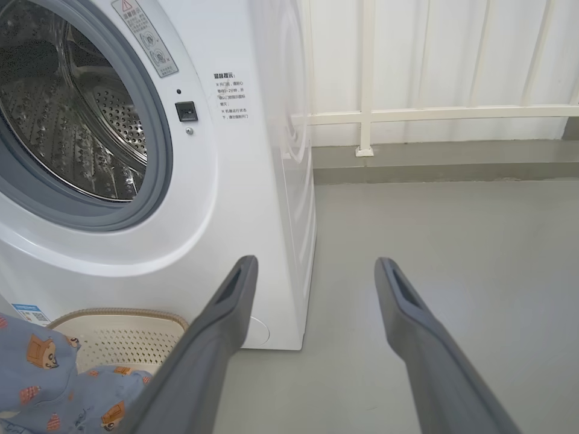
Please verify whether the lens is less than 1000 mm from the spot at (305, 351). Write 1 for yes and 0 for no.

1

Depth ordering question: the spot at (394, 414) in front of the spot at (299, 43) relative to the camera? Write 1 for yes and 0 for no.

1

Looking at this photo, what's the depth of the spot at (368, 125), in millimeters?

Roughly 1034 mm from the viewpoint.

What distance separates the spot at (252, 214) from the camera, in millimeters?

It's about 374 mm away.

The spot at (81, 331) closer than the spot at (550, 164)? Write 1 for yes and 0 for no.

1

